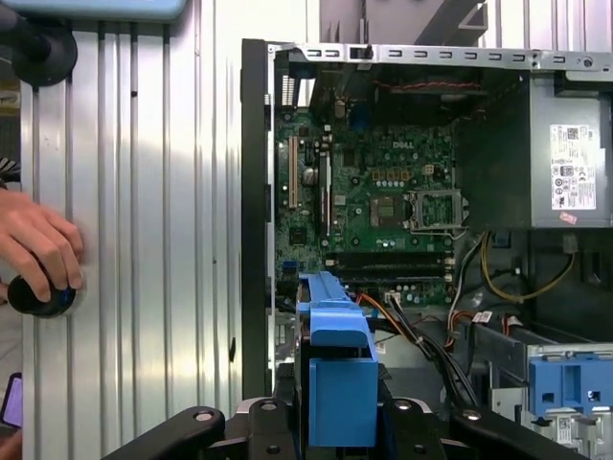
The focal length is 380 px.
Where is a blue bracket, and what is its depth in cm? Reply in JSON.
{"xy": [343, 383], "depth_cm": 11.4}
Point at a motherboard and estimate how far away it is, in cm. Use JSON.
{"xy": [369, 206], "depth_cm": 47.3}
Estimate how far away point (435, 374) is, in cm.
49.3
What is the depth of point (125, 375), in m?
0.47
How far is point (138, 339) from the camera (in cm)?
47.4
